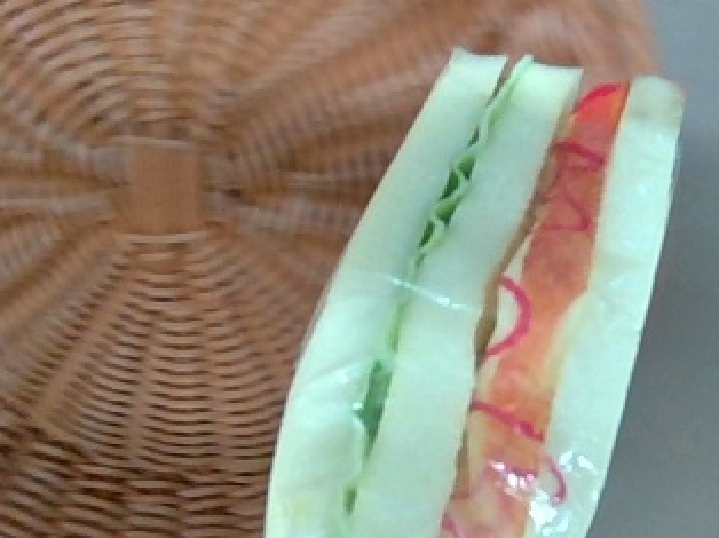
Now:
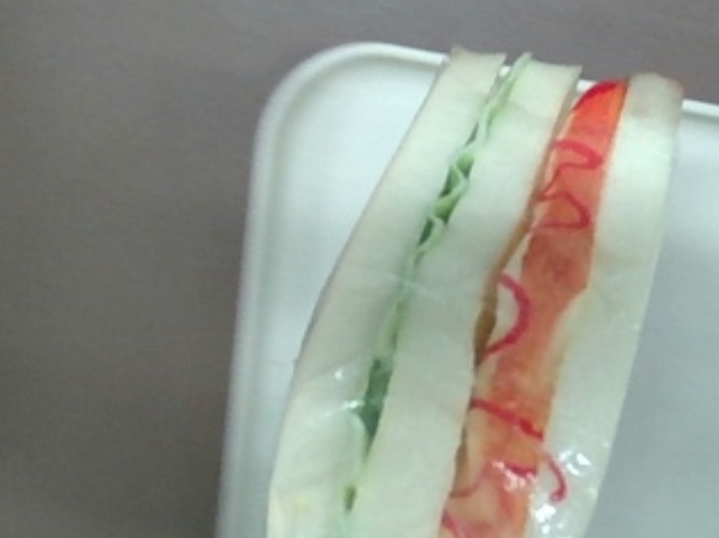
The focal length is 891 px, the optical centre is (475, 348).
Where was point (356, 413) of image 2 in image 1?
moved
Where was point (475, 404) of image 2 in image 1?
moved
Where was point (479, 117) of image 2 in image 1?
moved
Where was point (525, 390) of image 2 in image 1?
moved
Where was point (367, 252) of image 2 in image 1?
moved
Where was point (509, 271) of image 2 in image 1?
moved
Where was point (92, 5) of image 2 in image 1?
out of view
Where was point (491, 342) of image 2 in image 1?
moved
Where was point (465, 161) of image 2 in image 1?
moved
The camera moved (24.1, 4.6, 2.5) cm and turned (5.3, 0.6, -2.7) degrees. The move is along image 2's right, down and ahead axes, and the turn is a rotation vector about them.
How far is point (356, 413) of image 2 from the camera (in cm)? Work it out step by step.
In image 1: it moved, so can't triangulate
Depth by eye ~ 12.0 cm
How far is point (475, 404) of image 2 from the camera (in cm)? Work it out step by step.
In image 1: it moved, so can't triangulate
Depth by eye ~ 12.2 cm
